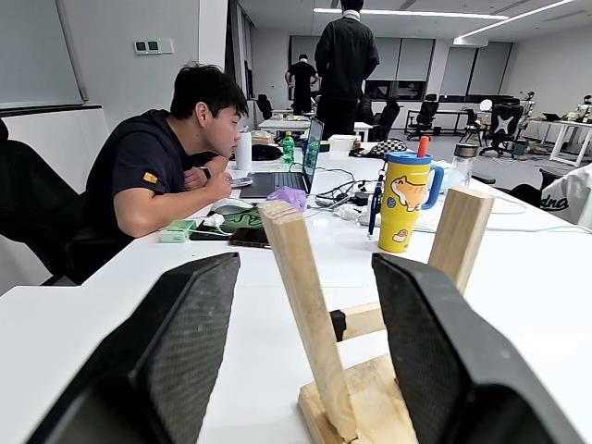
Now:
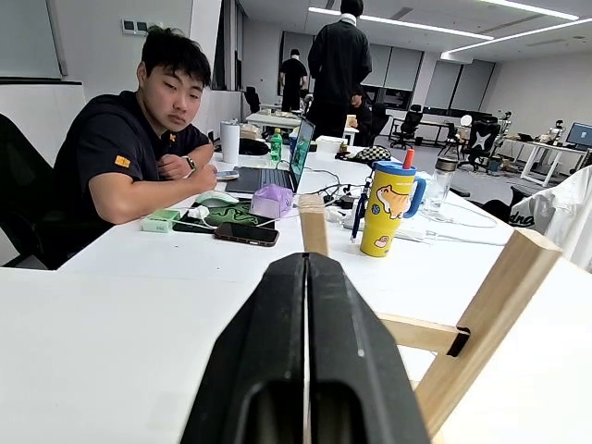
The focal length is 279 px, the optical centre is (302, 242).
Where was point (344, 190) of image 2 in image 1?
[359, 186]
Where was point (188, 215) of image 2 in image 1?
[203, 223]
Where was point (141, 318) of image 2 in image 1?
hidden
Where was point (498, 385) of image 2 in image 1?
hidden
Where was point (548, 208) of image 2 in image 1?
[583, 188]
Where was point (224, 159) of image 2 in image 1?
[238, 167]
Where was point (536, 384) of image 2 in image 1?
[580, 380]
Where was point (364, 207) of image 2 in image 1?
[379, 202]
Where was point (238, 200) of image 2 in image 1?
[252, 205]
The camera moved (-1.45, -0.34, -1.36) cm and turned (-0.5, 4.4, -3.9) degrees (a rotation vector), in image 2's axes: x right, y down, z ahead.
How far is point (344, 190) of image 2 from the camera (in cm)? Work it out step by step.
Same point in image 1: (359, 186)
Lens distortion: small
Without the rotation = (359, 186) rotated by (0.5, -4.4, 3.9) degrees = (341, 187)
Disparity in x = 341 - 344 = -3 px, too small to triangulate
Estimated depth ≈ 103.3 cm
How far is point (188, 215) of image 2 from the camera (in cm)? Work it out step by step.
Same point in image 1: (203, 223)
Lens distortion: small
Without the rotation = (203, 223) rotated by (0.5, -4.4, 3.9) degrees = (180, 212)
Disparity in x = 180 - 188 = -8 px, too small to triangulate
Estimated depth ≈ 72.2 cm
